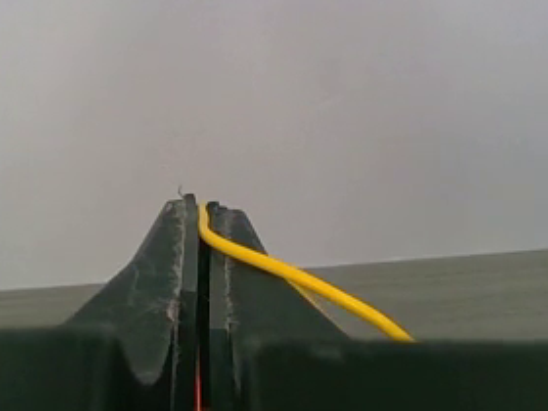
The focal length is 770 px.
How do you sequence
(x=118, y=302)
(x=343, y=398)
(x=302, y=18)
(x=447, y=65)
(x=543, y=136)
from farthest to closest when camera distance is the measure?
(x=543, y=136) → (x=447, y=65) → (x=302, y=18) → (x=118, y=302) → (x=343, y=398)

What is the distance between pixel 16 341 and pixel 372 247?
0.663m

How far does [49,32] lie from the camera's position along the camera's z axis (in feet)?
1.598

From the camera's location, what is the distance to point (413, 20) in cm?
48.2

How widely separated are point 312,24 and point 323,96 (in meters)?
0.066

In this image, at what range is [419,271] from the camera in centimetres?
69.3

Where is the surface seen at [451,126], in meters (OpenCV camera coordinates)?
(0.127, -0.058, 0.560)

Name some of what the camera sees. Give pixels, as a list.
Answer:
- thin yellow cable (300, 278)

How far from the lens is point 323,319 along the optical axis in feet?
0.291

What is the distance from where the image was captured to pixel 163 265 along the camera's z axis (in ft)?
0.356

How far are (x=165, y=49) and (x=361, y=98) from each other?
5.54 inches

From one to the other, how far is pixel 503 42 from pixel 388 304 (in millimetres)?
268

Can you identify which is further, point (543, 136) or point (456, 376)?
point (543, 136)

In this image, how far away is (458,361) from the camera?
35 millimetres

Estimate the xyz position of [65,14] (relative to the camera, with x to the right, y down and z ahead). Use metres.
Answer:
(-0.134, -0.122, 0.475)

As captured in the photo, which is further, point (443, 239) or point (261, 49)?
point (443, 239)

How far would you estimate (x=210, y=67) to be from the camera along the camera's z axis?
512 mm

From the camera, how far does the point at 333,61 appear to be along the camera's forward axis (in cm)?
51.0
